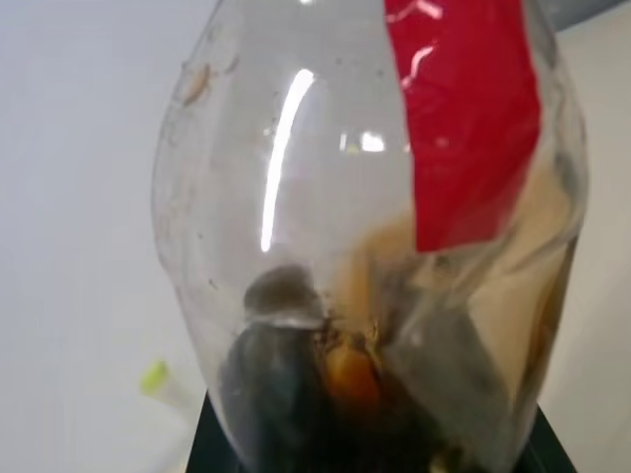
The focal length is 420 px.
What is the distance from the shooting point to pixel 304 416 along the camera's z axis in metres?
0.07

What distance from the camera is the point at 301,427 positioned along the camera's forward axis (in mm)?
68

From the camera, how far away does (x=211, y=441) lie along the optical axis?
69 millimetres

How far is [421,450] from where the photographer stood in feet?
0.22

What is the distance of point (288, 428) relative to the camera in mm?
69

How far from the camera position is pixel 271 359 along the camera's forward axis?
0.274 feet
